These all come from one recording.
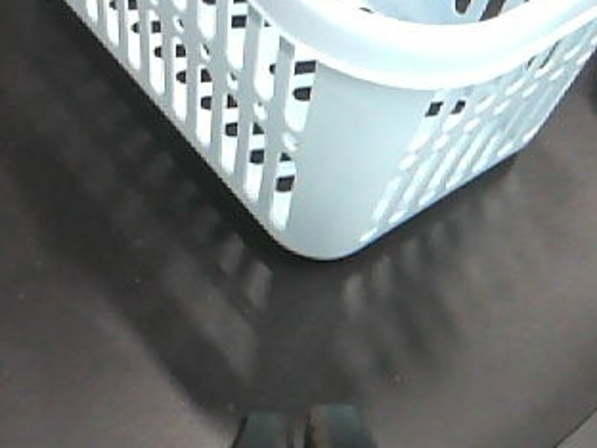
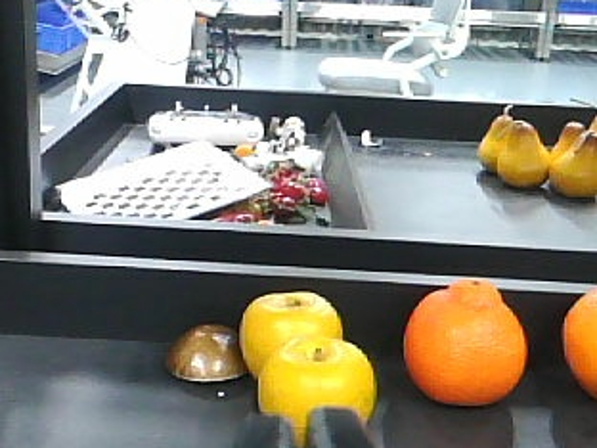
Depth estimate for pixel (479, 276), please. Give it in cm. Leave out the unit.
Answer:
90.6
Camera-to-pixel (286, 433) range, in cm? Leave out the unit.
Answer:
10.9
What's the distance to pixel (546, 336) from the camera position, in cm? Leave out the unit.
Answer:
80.6
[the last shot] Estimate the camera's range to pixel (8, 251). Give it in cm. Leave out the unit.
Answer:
82.4
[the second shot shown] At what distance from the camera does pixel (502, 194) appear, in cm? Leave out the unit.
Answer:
130.5
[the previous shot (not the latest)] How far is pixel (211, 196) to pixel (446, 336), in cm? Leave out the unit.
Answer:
11.4
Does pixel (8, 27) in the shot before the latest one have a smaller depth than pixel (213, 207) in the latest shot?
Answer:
yes
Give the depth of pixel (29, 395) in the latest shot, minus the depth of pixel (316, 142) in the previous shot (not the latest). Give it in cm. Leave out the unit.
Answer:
40.6
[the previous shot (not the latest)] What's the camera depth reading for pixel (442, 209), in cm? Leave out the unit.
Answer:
41.9
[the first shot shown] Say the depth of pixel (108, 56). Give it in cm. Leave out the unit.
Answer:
43.7
